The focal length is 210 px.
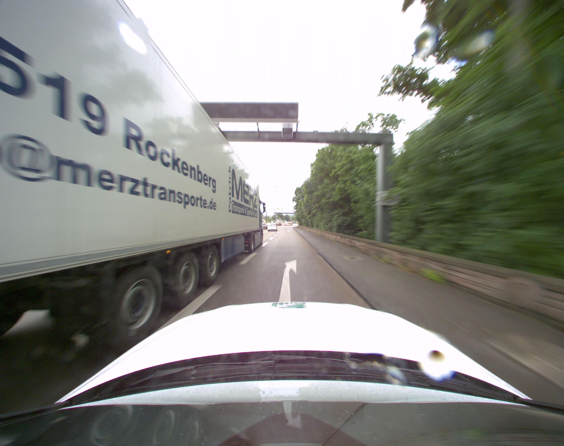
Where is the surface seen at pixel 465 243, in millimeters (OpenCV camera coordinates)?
(4640, 543, 5449)

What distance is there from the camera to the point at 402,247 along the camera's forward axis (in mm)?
6613

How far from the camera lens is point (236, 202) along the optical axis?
24.3ft

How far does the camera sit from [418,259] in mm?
5755

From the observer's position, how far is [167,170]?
320cm

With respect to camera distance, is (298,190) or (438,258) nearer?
(438,258)

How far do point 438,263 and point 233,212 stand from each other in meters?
5.86

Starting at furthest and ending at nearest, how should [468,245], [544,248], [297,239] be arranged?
[297,239] → [468,245] → [544,248]

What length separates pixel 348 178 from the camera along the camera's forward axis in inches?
578

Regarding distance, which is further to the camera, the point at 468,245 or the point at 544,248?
the point at 468,245

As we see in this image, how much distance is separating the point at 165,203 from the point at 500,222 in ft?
19.4

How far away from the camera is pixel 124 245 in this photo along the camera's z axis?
2289 millimetres

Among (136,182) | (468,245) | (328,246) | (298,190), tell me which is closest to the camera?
(136,182)

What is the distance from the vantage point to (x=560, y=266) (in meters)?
3.33

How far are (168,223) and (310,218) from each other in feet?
124

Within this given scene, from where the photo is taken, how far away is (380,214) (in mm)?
10547

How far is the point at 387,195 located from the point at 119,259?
931 cm

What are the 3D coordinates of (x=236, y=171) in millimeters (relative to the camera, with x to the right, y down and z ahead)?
(-1765, -1753, 7542)

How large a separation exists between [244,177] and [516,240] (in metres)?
8.07

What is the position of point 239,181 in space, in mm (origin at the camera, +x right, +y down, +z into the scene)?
(-1767, -1516, 8102)

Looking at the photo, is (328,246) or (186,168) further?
(328,246)

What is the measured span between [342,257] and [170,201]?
23.2 ft

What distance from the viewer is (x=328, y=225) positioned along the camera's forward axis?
22071mm
